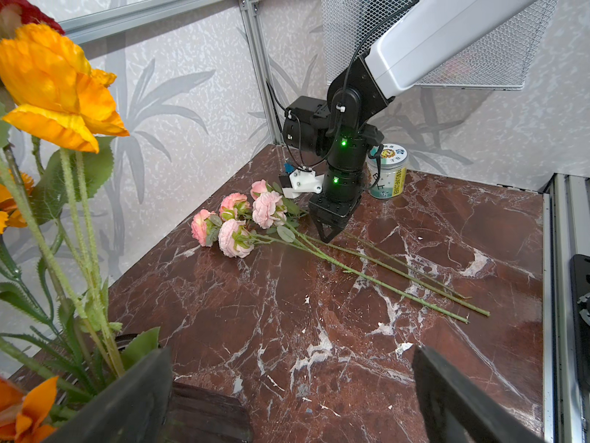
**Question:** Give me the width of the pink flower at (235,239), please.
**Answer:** Width-wise, the pink flower at (235,239) comes in at 2.5 inches.

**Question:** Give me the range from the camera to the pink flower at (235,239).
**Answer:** The distance between the lens and the pink flower at (235,239) is 19.6 inches.

